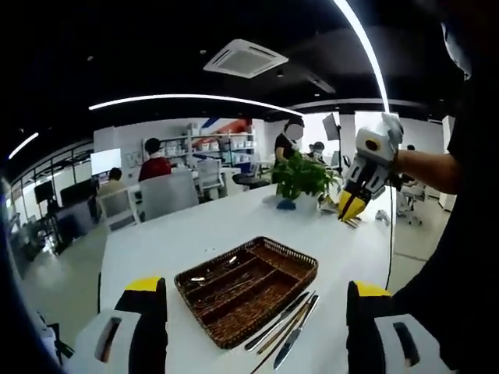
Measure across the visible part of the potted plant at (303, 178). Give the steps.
Physical size ≈ 25.9 cm
Edge pixels: (285, 198), (318, 163)
Apparent size = sqrt((318 - 285)^2 + (198 - 163)^2) = 48 px
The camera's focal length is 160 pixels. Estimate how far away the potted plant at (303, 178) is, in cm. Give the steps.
Distance from the camera = focal length * physical size / apparent size = 160 * 25.9 / 48 = 86.3 cm
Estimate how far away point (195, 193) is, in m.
1.241
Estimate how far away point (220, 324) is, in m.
0.296
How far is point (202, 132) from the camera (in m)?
5.203
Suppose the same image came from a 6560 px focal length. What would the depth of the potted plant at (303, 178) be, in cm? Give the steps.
Distance from the camera = focal length * physical size / apparent size = 6560 * 25.9 / 48 = 3539.7 cm
